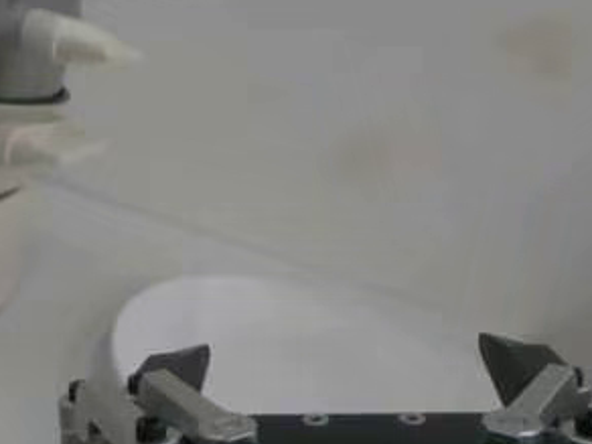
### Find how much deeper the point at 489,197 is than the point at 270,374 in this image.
28.7 cm

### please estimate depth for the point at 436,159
75.7 cm

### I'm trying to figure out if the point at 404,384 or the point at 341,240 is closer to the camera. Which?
the point at 404,384

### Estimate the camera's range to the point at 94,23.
73.1 cm

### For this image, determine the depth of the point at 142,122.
74.5 cm

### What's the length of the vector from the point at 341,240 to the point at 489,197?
17.8 cm

